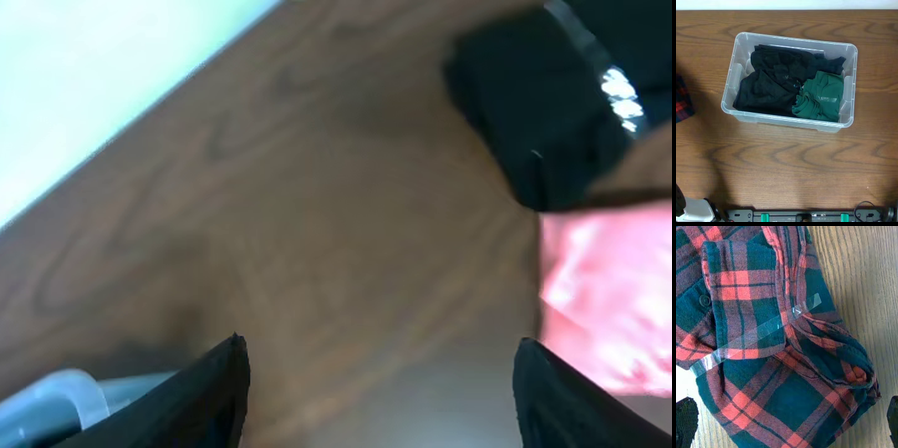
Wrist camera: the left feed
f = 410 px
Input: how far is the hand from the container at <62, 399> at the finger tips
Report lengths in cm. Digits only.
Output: 25.1
